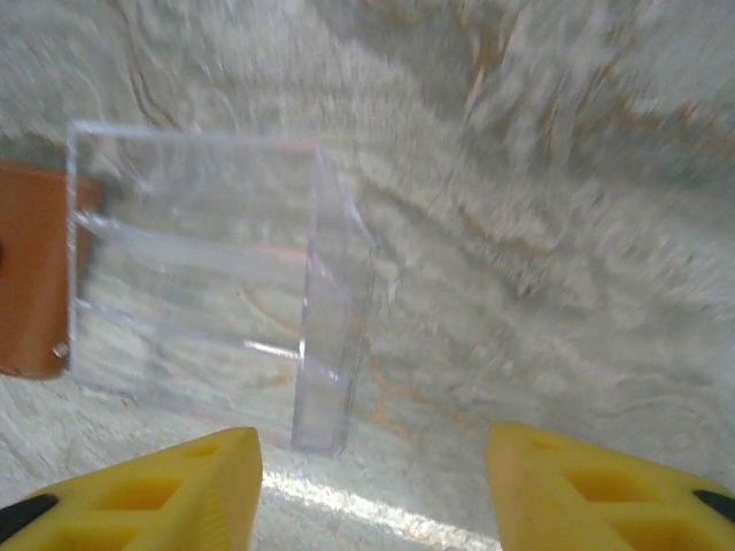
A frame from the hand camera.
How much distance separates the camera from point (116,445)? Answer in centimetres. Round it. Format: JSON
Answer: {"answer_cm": 23}
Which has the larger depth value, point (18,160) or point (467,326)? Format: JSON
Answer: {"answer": "point (18,160)"}
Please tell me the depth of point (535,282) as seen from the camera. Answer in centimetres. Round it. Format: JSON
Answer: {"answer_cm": 17}
